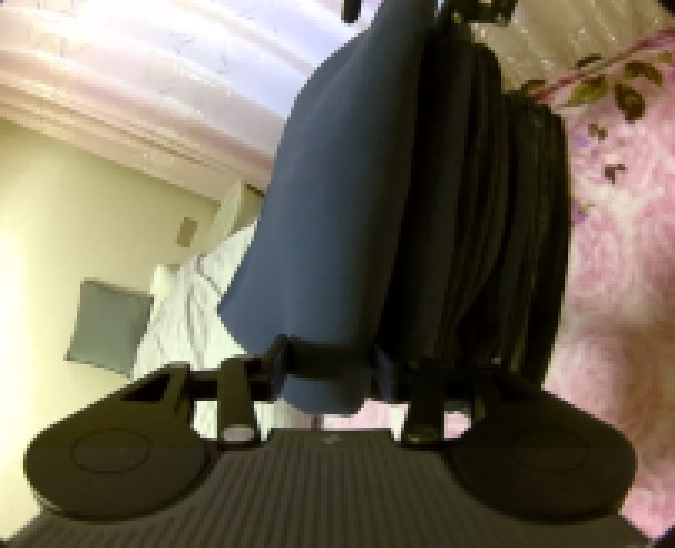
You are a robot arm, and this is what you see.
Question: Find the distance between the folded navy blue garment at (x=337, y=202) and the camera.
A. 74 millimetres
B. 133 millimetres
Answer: B

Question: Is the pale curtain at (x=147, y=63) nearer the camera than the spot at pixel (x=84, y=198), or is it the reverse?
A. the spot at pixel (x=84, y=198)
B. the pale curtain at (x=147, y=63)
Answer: B

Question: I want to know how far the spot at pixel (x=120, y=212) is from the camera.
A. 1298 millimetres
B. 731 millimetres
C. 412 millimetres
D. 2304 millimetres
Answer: A

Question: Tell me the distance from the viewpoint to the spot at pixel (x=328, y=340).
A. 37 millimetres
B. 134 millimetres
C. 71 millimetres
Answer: B

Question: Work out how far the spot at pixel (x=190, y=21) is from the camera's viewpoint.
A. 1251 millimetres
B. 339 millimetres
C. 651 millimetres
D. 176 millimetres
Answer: C

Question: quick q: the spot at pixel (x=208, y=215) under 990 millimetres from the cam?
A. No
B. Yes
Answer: A

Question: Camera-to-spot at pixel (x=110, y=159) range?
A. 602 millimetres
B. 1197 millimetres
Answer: B

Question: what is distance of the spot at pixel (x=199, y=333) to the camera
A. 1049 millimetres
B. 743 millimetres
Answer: B

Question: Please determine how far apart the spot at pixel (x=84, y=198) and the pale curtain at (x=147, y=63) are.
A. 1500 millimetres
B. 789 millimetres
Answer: B

